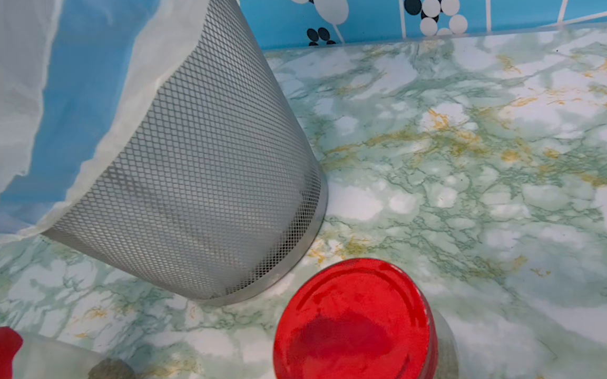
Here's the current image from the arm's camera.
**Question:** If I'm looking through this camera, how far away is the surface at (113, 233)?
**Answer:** 9.9 inches

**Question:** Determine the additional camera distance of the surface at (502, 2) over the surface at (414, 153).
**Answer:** 2.6 inches

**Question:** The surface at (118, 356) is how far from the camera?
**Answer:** 14.4 inches

